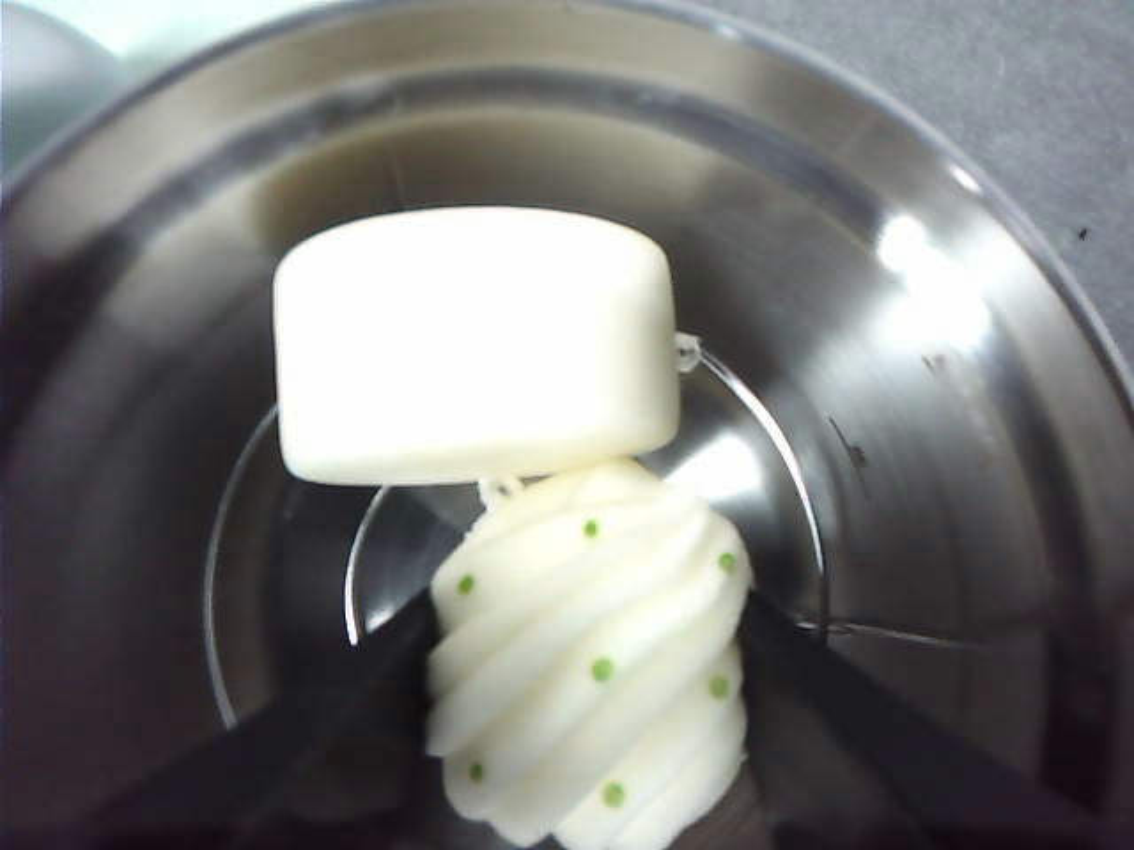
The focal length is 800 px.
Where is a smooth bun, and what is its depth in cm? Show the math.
Location: (475, 346)
Edges: (275, 360), (674, 327)
Size in pixels = √((674 - 275)² + (360 - 327)²) = 400 px
Physical size ≈ 5.5 cm
Depth = focal length × physical size / size in pixels = 800 × 5.5 / 400 = 11.0 cm
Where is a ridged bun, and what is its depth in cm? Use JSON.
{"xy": [594, 680], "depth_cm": 9.7}
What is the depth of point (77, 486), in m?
0.115
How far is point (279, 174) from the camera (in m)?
0.109
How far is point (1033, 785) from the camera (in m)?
0.071
